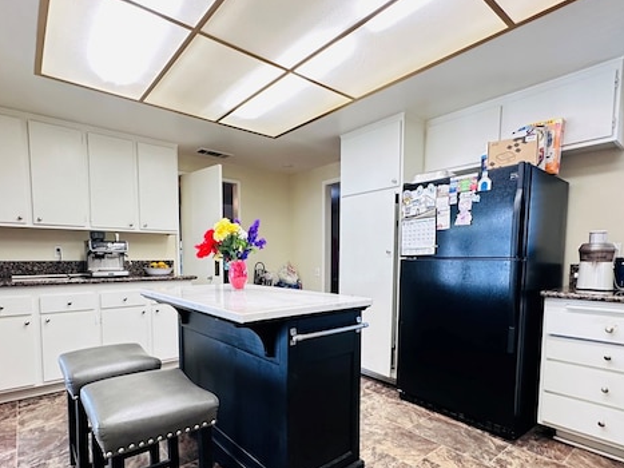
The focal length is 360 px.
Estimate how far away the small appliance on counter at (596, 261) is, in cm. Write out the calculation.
Opposite edges: (600, 230), (595, 291)
Actual size ~ 38.3 cm
Size in pixels = sqrt((600 - 595)**2 + (291 - 230)**2) = 61 px
Distance from the camera = focal length * actual size / size in pixels = 360 * 38.3 / 61 = 226.0 cm
